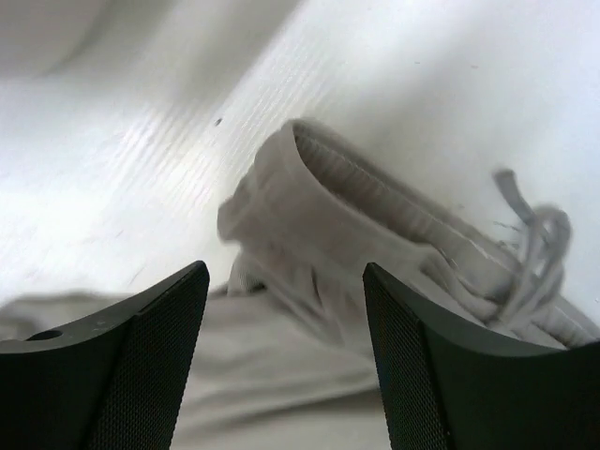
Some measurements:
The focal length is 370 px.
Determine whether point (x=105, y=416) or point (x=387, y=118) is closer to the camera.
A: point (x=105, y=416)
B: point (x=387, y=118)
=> A
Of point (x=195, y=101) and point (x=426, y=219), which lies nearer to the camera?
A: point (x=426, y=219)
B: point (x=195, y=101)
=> B
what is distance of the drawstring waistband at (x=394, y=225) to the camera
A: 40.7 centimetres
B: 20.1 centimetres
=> B
